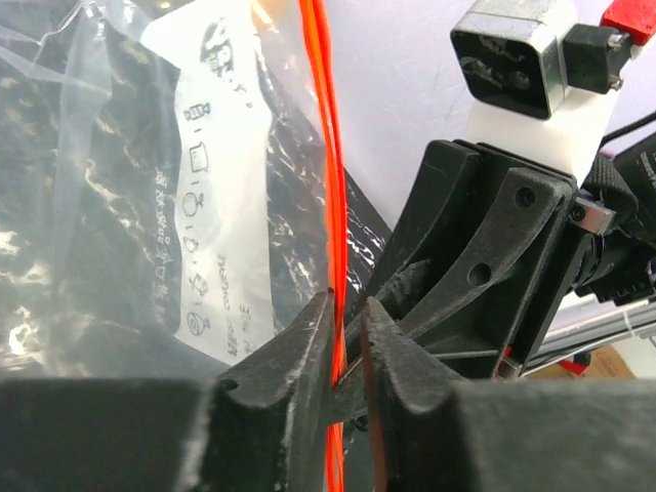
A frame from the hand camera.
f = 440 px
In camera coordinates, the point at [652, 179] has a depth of 7.8 inches.
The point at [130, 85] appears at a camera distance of 19.4 inches.
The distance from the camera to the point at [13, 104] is 15.3 inches.
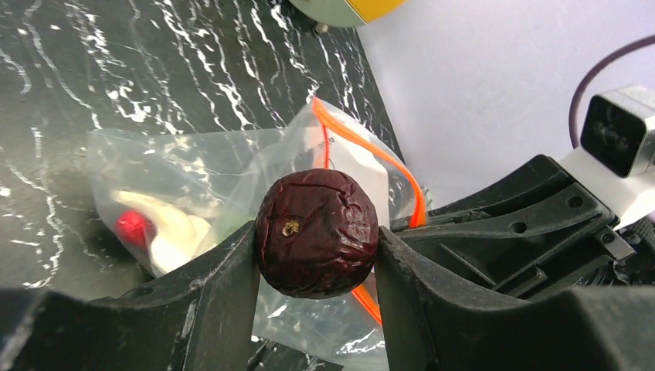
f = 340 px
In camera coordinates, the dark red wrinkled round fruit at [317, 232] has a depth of 4.7 inches.
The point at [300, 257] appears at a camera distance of 4.7 inches.
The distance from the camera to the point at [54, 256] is 11.2 inches.
